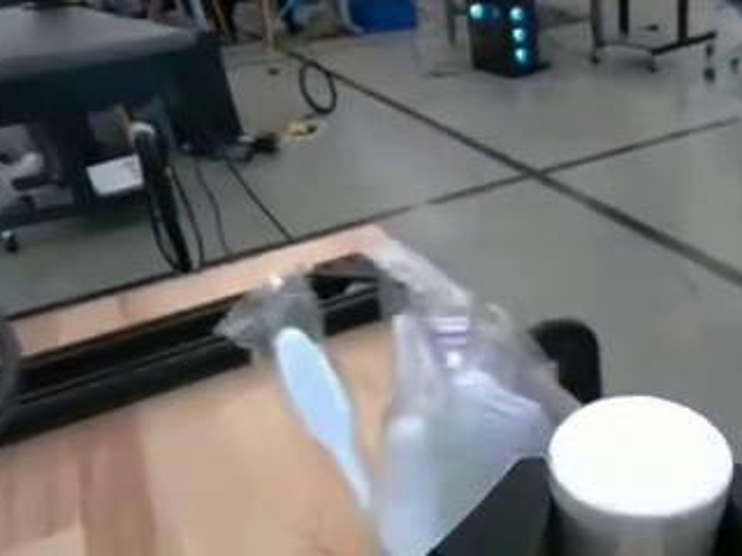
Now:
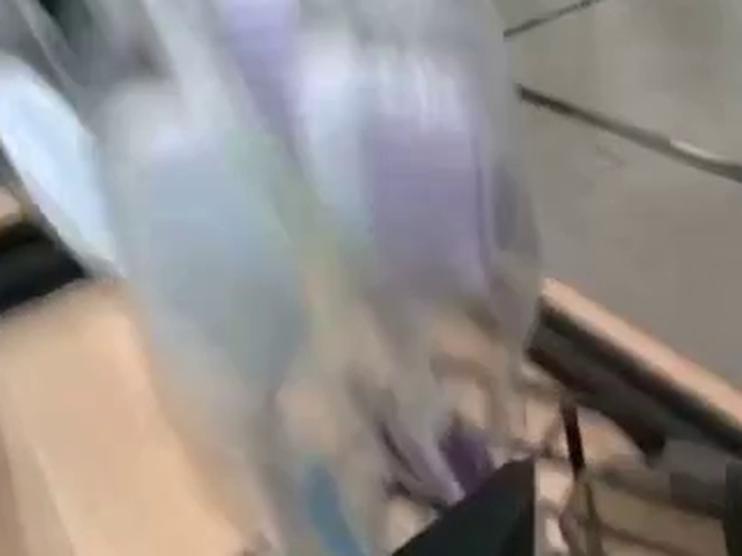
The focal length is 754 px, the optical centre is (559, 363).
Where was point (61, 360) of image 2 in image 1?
[202, 439]
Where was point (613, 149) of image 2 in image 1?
[690, 275]
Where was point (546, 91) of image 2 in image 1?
[631, 213]
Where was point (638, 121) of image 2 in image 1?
[717, 251]
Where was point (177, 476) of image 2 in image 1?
[286, 552]
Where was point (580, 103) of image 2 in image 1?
[664, 228]
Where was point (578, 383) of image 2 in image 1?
hidden
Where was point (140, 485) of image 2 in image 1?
out of view
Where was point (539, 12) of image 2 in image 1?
[635, 139]
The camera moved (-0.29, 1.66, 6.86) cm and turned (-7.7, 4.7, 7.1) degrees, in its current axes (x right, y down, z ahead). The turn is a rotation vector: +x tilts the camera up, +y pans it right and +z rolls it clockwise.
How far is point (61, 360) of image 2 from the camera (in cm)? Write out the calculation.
Match in image 1: (202, 439)
Lens distortion: small
With the camera's turn undone = (202, 439) rotated by (7.7, -4.7, -7.1) degrees = (133, 388)
Parallax in x = 133 − 61 = 72 px
Pixels from centre = 133 − 559 = -426 px
Depth = (focal length × move right − pixels from centre × move ahead) ÷ parallax = (754 × (-0.29) − (-426) × 6.86) ÷ 72 = (-218.66 − (-2922.36)) ÷ 72 = 2703.7 ÷ 72 = 37.6 cm
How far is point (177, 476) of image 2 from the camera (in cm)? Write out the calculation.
Match in image 1: (286, 552)
Lens distortion: small
With the camera's turn undone = (286, 552) rotated by (7.7, -4.7, -7.1) degrees = (242, 488)
Parallax in x = 242 − 177 = 65 px
Pixels from centre = 242 − 559 = -317 px
Depth = (focal length × move right − pixels from centre × move ahead) ÷ parallax = (754 × (-0.29) − (-317) × 6.86) ÷ 65 = (-218.66 − (-2174.62)) ÷ 65 = 1955.96 ÷ 65 = 30.1 cm
